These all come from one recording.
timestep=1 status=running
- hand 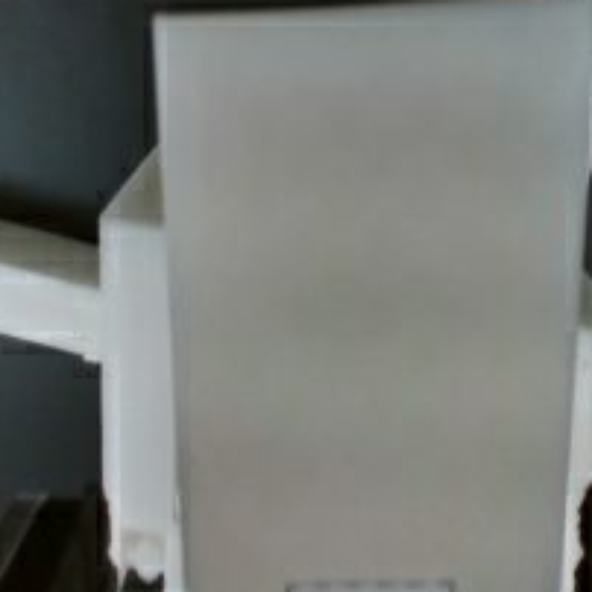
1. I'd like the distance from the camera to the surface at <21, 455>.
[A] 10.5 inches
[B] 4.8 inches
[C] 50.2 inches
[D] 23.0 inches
[A]
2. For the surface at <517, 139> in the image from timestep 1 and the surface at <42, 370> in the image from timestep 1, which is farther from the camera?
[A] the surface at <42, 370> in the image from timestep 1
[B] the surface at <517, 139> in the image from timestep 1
[A]
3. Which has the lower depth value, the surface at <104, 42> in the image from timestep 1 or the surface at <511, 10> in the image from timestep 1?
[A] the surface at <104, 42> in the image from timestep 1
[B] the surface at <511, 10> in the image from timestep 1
[B]
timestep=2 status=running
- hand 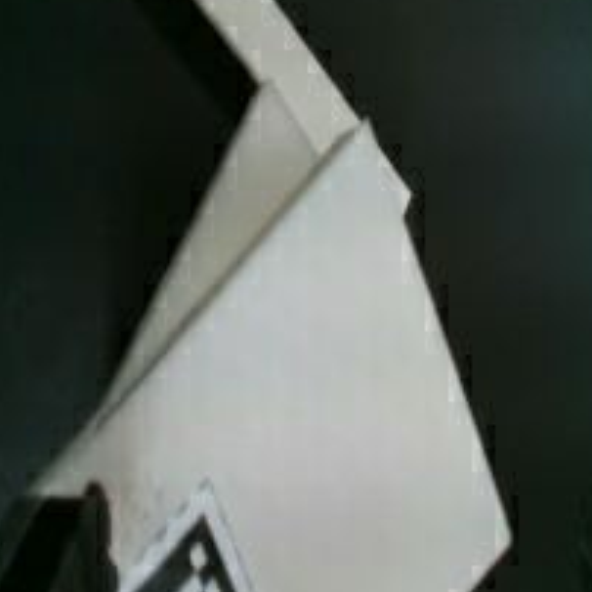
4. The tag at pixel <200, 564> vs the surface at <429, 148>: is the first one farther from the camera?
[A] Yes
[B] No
[B]
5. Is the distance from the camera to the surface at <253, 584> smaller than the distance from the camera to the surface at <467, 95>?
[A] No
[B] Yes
[B]
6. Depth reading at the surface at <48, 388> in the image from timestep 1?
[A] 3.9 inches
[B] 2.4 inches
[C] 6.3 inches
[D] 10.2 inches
[D]
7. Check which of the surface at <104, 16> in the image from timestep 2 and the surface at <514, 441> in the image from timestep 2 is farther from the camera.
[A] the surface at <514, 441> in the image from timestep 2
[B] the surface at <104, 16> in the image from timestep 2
[A]
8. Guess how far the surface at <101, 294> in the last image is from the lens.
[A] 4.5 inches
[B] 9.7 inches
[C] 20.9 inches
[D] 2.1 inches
[B]
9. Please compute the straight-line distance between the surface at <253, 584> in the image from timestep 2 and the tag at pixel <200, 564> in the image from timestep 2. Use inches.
0.4 inches
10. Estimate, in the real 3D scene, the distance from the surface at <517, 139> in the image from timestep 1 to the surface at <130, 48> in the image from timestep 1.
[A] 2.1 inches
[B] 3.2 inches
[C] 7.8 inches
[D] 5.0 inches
[C]
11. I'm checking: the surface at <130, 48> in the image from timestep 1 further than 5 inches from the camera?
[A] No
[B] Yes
[B]
